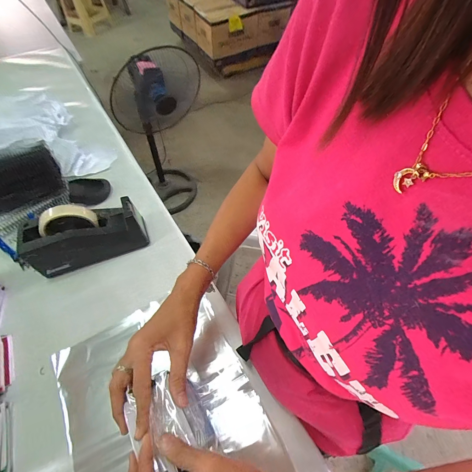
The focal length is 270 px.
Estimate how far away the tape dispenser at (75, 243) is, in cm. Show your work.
Opposite edges: (18, 257), (144, 222)
Actual size ≈ 24.8 cm
Apparent size = √((144 - 18)² + (257 - 222)²) = 131 px
Distance from the camera = focal length × actual size / apparent size = 270 × 24.8 / 131 = 51.1 cm
